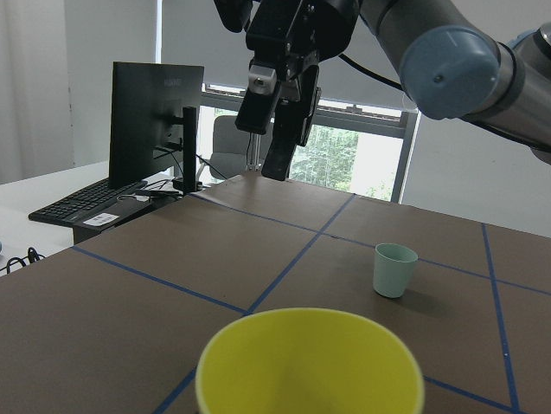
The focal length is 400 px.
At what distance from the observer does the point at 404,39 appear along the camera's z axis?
1.075 ft

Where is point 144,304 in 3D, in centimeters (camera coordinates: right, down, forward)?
(-21.2, 15.7, 64.8)

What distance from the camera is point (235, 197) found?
3.859 ft

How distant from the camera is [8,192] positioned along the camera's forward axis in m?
1.25

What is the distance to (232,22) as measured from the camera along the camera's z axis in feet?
1.24

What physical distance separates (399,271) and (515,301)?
278 millimetres

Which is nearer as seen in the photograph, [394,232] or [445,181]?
[394,232]

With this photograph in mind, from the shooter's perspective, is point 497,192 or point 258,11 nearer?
point 258,11

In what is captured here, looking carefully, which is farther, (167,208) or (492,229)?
(492,229)

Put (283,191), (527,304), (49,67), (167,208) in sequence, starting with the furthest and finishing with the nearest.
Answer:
(49,67) → (283,191) → (167,208) → (527,304)

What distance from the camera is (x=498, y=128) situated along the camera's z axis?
0.37 m

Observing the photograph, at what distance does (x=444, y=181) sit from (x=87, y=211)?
1929 millimetres

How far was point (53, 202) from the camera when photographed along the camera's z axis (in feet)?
4.00

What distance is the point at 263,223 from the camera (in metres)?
1.02

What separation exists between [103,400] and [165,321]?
0.521 feet

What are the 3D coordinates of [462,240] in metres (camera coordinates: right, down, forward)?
(0.500, 0.089, 1.075)

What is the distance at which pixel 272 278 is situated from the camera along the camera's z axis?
774 mm

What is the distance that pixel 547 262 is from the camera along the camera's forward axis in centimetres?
100.7

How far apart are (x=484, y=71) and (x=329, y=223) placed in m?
0.79

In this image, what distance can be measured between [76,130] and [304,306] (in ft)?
6.42

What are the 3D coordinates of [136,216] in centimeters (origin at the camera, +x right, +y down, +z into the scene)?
(-37.6, 2.5, 108.3)

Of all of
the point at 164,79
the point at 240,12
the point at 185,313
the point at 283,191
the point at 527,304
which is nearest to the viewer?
the point at 240,12

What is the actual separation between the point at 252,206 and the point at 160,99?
0.39 m
